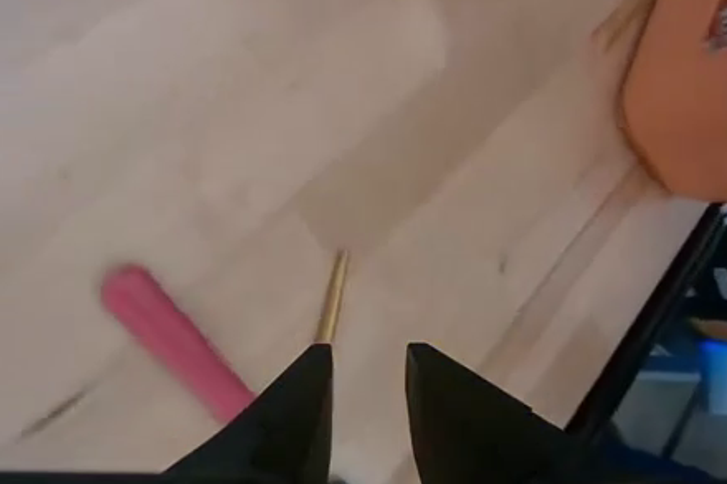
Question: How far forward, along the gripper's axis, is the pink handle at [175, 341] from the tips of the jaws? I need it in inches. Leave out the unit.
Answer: 3.5

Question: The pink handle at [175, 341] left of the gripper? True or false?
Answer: true

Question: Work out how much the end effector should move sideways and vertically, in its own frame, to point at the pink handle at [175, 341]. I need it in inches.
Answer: left: 2.6, down: 1.6

